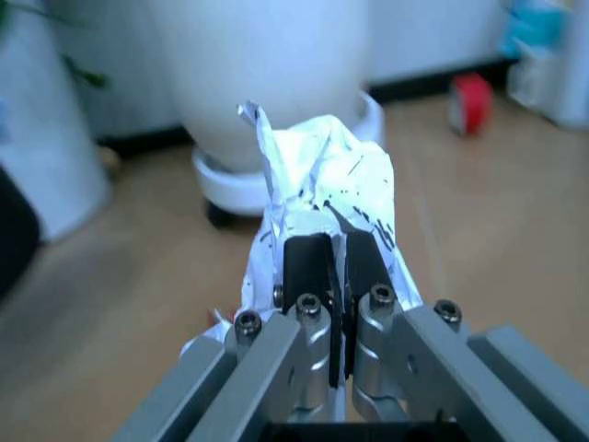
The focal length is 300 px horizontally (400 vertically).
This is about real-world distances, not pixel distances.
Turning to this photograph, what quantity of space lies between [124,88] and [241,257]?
83.7 centimetres

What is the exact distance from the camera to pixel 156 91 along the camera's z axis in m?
1.07

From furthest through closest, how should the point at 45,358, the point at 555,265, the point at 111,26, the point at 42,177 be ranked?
the point at 111,26
the point at 42,177
the point at 45,358
the point at 555,265

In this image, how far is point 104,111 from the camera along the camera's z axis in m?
1.12

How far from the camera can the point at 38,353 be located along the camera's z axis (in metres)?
0.51

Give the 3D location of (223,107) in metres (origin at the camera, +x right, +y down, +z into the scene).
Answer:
(-0.109, -0.135, 0.462)

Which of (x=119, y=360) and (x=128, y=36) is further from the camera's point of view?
(x=128, y=36)

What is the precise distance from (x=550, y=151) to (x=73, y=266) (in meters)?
1.04

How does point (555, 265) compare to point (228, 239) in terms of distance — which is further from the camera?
point (228, 239)

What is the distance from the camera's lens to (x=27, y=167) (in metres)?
0.71

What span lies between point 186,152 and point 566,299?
3.451 ft

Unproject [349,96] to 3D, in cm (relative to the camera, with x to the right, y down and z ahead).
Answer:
(9.1, -15.4, 48.1)

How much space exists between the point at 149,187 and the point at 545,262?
3.168 feet

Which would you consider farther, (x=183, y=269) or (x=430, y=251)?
(x=183, y=269)

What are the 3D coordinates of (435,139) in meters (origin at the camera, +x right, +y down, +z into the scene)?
(0.344, -0.151, 0.713)

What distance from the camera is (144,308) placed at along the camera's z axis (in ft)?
1.73

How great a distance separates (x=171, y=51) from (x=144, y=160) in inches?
29.61

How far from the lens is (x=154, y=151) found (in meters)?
1.16

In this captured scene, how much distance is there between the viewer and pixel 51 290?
63.9 cm

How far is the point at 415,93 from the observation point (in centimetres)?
88.4

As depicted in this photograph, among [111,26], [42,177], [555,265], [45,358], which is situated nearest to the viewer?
[555,265]

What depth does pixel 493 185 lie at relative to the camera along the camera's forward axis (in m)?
0.54

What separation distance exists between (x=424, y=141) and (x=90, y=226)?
911 millimetres
